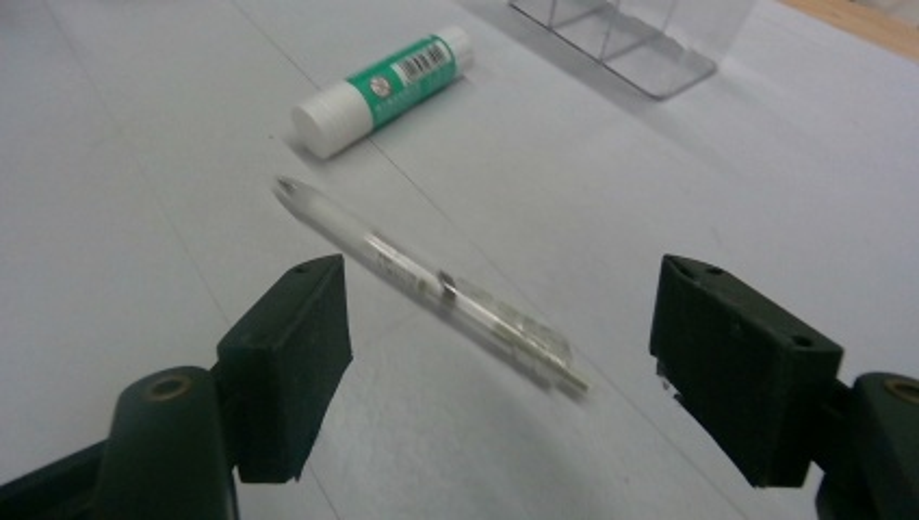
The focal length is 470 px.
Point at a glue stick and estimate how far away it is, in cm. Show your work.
Pixel: (365, 100)
Endpoints: (371, 65), (399, 114)
Apparent size = √((399 - 371)² + (114 - 65)²) = 56 px
True size ≈ 2.4 cm
Distance from the camera = focal length × true size / apparent size = 470 × 2.4 / 56 = 20.1 cm
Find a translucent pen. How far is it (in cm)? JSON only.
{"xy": [534, 345], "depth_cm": 15.7}
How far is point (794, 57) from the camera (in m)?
0.280
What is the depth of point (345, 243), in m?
0.189
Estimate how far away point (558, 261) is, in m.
0.188
